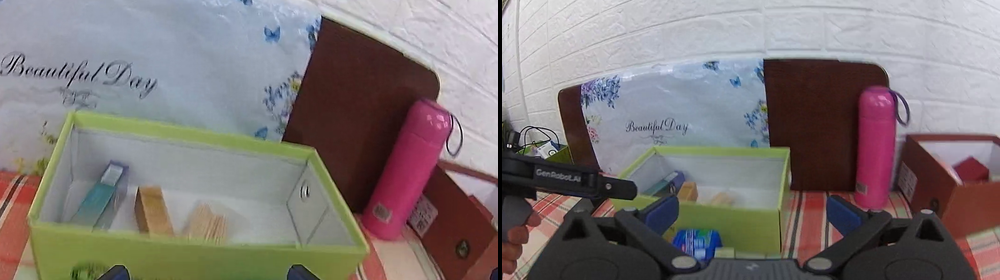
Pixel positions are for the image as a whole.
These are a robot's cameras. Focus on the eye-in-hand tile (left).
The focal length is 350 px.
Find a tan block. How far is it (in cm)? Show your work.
Position in the image: (154, 214)
Edge pixels: (137, 217), (166, 208)
Apparent span = sqrt((166 - 137)**2 + (217 - 208)**2) = 30 px
Physical span ~ 3.1 cm
Distance = focal length * physical span / apparent span = 350 * 3.1 / 30 = 36.2 cm
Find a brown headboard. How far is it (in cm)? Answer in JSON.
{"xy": [358, 113], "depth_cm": 39.9}
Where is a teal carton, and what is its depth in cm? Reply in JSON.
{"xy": [103, 199], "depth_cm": 32.3}
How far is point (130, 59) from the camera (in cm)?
32.9
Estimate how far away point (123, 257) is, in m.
0.245
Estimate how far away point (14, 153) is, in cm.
37.5
